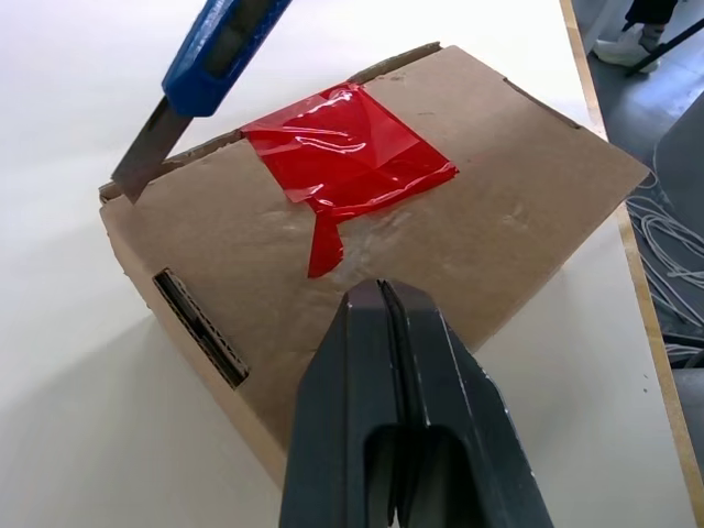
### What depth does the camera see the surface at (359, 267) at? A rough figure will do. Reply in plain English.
The camera is 112 mm from the surface at (359, 267).

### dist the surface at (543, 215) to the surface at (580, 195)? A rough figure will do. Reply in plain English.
Roughly 19 mm.

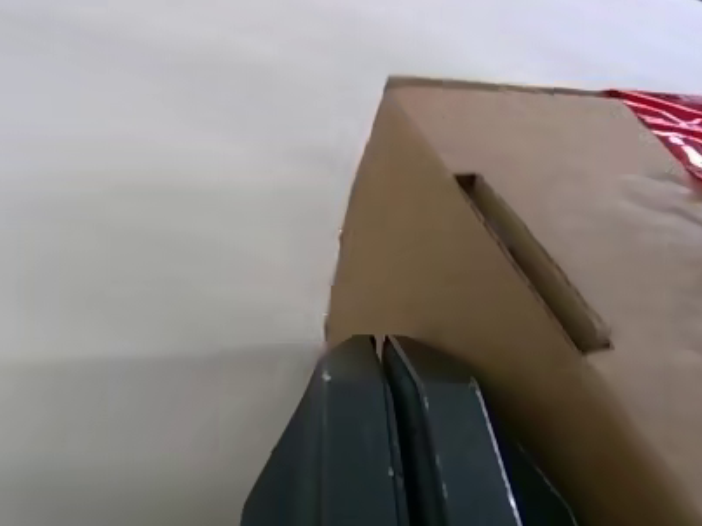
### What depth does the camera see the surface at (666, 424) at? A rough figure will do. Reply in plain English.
The camera is 67 mm from the surface at (666, 424).

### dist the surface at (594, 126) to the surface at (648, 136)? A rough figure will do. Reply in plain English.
Roughly 9 mm.

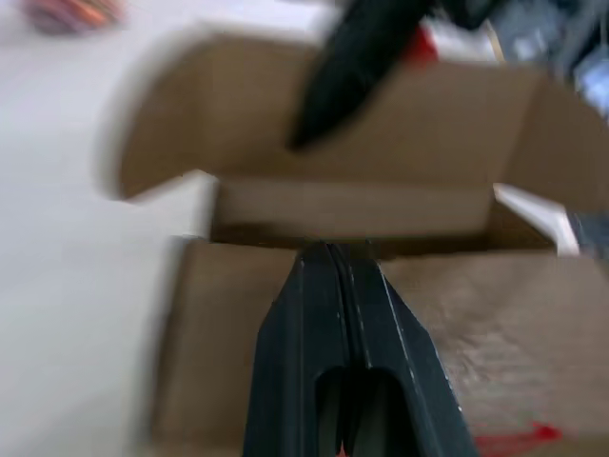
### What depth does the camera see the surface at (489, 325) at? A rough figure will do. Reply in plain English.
The camera is 108 mm from the surface at (489, 325).

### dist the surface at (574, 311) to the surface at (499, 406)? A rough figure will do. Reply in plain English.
Roughly 42 mm.

